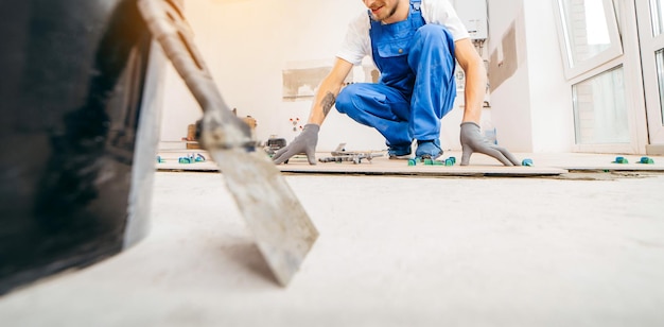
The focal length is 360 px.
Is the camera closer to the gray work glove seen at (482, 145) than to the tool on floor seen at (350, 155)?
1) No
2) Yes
2
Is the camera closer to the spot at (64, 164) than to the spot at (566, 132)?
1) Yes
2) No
1
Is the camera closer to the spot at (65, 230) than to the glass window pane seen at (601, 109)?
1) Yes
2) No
1
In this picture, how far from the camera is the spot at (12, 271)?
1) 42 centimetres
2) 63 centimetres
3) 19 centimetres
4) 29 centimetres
1
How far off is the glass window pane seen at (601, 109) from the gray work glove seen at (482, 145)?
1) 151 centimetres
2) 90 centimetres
1
